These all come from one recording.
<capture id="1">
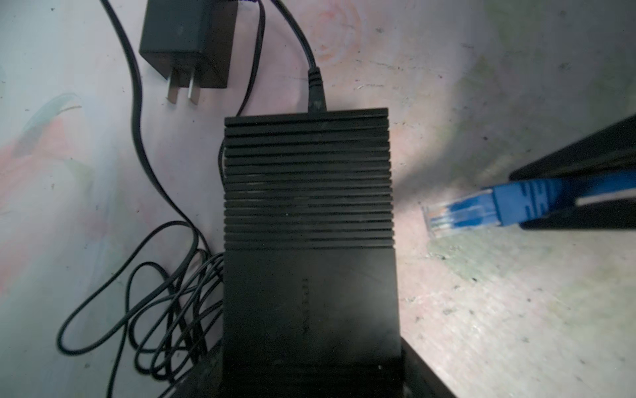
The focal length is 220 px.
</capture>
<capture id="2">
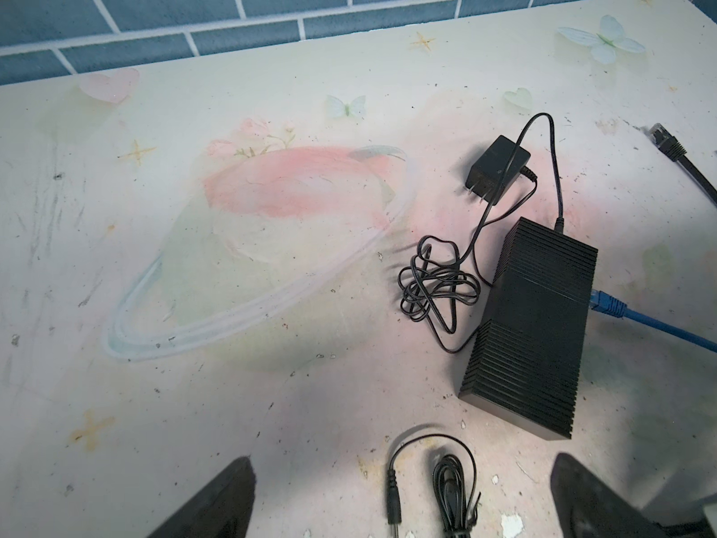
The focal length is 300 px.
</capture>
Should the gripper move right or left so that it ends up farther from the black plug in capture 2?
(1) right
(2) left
(2) left
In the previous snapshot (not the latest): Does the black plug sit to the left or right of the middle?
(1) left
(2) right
(1) left
